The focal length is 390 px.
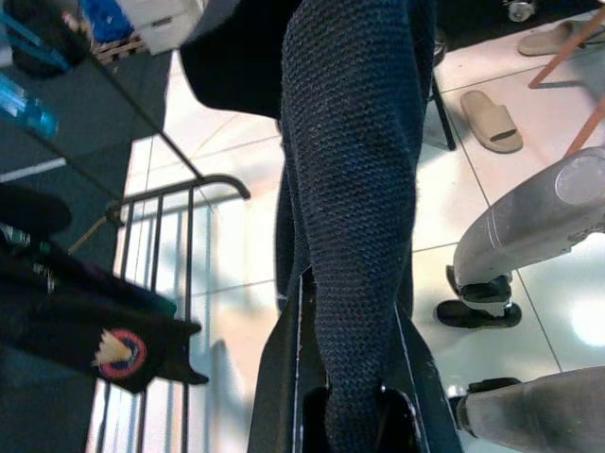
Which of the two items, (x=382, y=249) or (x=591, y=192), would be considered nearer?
(x=382, y=249)

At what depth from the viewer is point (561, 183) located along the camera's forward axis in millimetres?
408

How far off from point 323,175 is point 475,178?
104.0 centimetres

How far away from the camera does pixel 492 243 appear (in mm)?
510

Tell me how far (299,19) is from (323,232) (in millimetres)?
35

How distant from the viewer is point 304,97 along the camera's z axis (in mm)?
63

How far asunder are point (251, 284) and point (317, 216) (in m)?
0.942

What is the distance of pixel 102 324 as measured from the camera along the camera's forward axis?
1.493ft

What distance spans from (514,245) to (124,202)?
964 mm

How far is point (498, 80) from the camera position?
1151 millimetres

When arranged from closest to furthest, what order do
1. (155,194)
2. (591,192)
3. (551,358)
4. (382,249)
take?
(382,249), (591,192), (551,358), (155,194)

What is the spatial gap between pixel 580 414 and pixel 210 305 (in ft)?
2.673

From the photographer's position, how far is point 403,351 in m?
0.067

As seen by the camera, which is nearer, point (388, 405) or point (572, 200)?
point (388, 405)

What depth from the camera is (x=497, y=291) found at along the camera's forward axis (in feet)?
2.124

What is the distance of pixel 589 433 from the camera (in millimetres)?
330

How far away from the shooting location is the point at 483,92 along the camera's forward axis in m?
1.147

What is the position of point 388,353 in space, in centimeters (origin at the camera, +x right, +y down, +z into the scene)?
(1.4, 2.2, 6.5)

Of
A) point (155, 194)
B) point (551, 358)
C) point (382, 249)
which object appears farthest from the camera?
point (155, 194)

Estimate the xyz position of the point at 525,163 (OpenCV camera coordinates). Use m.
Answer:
(0.570, -0.163, 0.981)

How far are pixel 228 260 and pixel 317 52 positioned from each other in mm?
1001

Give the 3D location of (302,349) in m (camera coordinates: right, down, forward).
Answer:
(-0.001, 0.021, 0.066)
